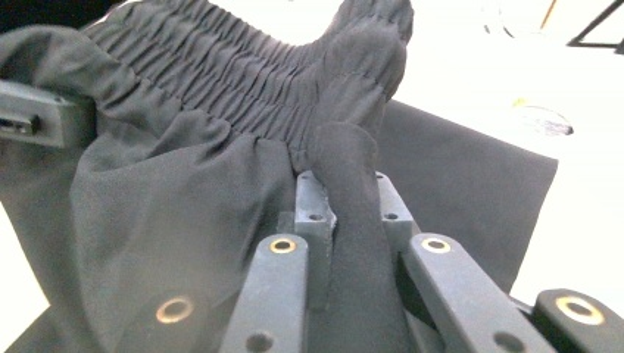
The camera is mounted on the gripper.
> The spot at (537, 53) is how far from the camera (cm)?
About 27.5 centimetres.
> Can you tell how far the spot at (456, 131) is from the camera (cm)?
About 22.2 centimetres.
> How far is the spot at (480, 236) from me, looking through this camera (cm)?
About 19.0 centimetres.
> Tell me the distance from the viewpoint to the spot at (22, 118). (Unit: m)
About 0.110 metres.
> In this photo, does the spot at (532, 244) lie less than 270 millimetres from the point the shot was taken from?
Yes.
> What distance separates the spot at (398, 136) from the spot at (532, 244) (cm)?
About 10.6 centimetres.
